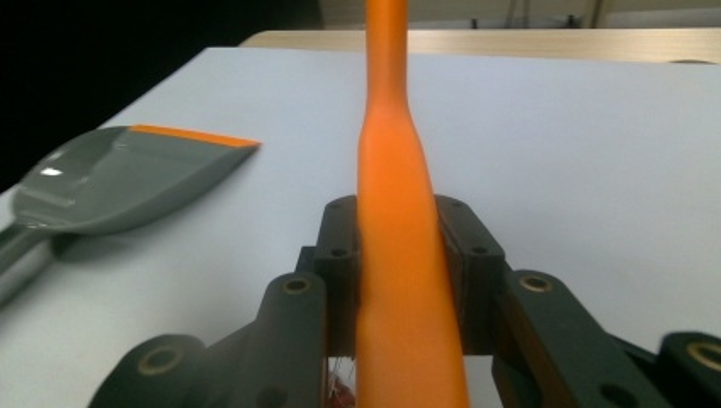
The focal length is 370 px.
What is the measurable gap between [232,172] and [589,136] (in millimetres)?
266

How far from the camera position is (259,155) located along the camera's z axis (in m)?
0.31

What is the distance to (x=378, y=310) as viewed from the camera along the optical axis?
0.08m

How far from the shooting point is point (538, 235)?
202mm

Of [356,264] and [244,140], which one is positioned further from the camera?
[244,140]

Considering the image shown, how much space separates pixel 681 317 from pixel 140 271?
0.30 metres

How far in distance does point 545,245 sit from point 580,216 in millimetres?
29

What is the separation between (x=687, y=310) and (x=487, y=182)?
0.377 ft

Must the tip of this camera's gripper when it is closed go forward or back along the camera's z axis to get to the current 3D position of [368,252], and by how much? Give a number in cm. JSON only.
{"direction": "back", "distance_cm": 2.7}

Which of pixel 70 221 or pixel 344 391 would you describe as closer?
pixel 344 391

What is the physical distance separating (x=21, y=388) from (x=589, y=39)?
52.0 centimetres

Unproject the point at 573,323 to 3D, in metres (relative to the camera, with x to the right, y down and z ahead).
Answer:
(0.034, 0.019, 0.058)

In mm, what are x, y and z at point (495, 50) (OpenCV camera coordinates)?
(142, -161, 386)

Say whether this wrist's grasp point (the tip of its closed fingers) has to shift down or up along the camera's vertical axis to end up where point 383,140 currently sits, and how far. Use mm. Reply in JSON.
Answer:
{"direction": "up", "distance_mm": 23}

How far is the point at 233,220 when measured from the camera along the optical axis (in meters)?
0.27

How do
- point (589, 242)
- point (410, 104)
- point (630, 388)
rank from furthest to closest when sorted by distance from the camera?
point (410, 104) → point (589, 242) → point (630, 388)

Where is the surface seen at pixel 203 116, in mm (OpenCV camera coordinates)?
(-164, -91, 386)

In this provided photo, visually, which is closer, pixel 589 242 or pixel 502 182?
pixel 589 242

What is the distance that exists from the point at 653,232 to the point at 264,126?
299 mm

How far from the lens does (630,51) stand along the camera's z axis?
1.100 ft

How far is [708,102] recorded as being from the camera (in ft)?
0.79

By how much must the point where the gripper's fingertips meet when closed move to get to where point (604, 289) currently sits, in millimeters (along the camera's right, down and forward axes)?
(108, 35, 62)

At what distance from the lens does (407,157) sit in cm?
9.4

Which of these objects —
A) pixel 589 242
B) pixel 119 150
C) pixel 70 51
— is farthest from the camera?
pixel 70 51

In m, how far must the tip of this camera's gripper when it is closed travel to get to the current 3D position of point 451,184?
0.14

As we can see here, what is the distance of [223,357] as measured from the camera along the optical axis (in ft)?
0.20

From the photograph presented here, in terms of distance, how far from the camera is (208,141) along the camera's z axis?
0.34 metres
